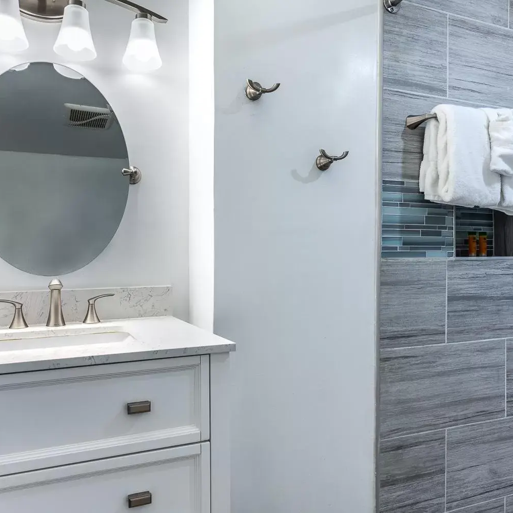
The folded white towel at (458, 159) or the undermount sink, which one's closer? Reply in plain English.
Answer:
The undermount sink is closer.
